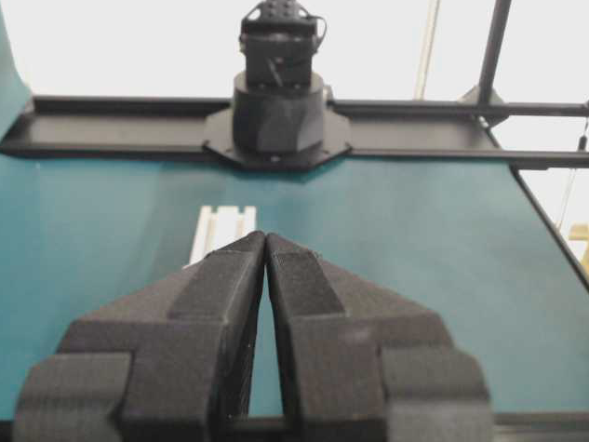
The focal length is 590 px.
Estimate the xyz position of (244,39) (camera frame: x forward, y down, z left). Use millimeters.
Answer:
(753, -232, 64)

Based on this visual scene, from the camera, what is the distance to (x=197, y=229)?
0.669m

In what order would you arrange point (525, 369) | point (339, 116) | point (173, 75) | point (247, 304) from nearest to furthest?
1. point (247, 304)
2. point (525, 369)
3. point (339, 116)
4. point (173, 75)

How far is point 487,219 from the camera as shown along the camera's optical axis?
28.16 inches

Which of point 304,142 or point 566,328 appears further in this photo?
point 304,142

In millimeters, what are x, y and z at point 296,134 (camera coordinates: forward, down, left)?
(810, -119, -3)

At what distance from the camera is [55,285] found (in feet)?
1.898

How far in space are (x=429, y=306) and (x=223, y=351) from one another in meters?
0.501

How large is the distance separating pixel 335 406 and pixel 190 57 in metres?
1.154

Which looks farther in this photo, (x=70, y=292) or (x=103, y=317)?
(x=70, y=292)

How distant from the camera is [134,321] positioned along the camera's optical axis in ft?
0.313

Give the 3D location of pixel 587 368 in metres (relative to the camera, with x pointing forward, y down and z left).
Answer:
(0.509, 0.127, -0.250)

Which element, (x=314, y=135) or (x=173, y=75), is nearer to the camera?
(x=314, y=135)

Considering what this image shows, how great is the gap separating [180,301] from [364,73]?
1204 millimetres

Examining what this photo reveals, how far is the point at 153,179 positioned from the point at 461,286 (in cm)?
41.4

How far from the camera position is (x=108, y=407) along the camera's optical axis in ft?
0.251

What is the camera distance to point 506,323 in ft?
1.823

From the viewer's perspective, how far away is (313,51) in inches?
29.83

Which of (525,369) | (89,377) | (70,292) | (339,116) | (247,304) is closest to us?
(89,377)

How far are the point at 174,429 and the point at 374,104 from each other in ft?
3.112

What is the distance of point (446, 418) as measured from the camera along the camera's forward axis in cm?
7.6

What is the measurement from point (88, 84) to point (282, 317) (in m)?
1.171

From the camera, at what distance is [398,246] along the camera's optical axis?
0.660 m
